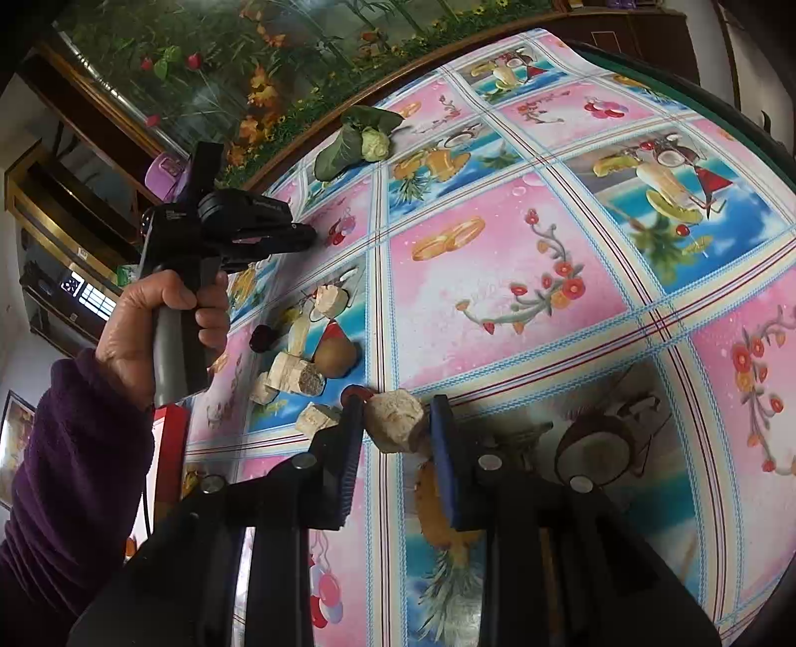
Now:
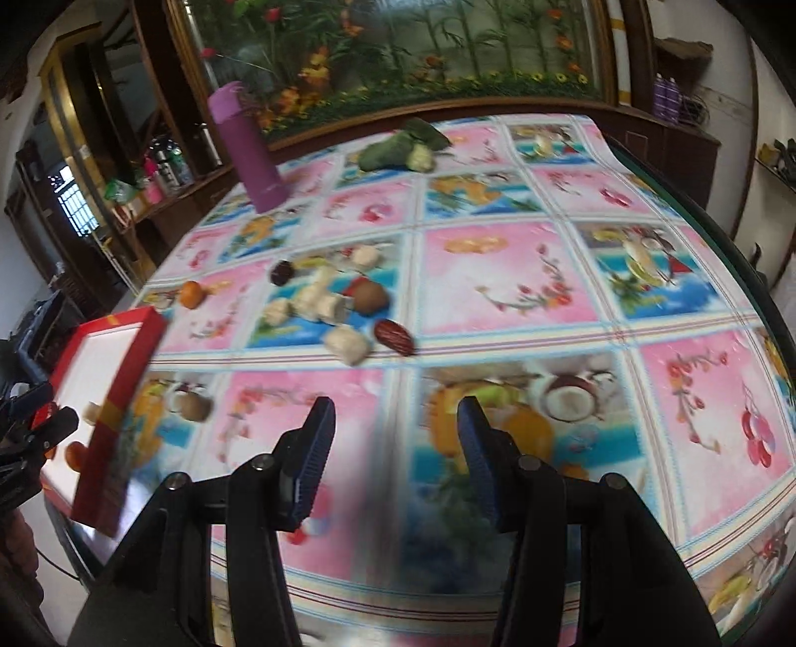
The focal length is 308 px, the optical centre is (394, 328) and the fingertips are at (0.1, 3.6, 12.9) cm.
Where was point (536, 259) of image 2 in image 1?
[526, 234]
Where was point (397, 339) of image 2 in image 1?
[368, 409]
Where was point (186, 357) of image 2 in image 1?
[208, 445]
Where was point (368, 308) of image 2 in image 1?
[337, 370]
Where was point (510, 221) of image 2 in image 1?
[484, 190]
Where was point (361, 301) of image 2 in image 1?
[327, 364]
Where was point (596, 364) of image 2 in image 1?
[631, 385]
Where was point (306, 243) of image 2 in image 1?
[281, 292]
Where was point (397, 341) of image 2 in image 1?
[369, 411]
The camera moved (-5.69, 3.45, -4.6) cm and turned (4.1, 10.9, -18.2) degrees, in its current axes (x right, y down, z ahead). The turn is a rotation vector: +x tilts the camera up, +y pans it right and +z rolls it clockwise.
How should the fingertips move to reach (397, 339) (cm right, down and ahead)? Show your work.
In image 1: (368, 409)
Lens distortion: small
With the camera's turn undone = (368, 409) rotated by (-4.1, -10.9, 18.2) degrees = (277, 414)
Shift in x = 277 - 397 = -120 px
Pixels from centre = 277 - 394 = -117 px
Depth = (focal length * move right - pixels from centre * move ahead) / shift = (308 * (-5.69) - (-117) * (-4.6)) / (-120) = (-1752.52 - 538.2) / (-120) = -2290.72 / (-120) = 19.1 cm
Right of the camera = (x - centre x) * depth / focal length = (397 - 394) * 19.1 / 308 = 0.2 cm
Down from the camera = (y - centre y) * depth / focal length = (339 - 328) * 19.1 / 308 = 0.7 cm
Offset = (right, down, depth) - fingertips = (0.2, 0.7, 19.1) - (0.1, 3.6, 12.9) = (0.1, -2.9, 6.2) cm
Between the fingers? no
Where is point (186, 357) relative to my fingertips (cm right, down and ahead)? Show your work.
In image 1: (208, 445)
Lens distortion: too large to triangulate
Estimated depth ~ 24.5 cm
Right of the camera ~ -19.9 cm
Down from the camera ~ 2.7 cm
Offset = (right, down, depth) - fingertips = (-19.9, 2.7, 24.5) - (0.1, 3.6, 12.9) = (-20.0, -0.9, 11.6) cm
Between the fingers? no
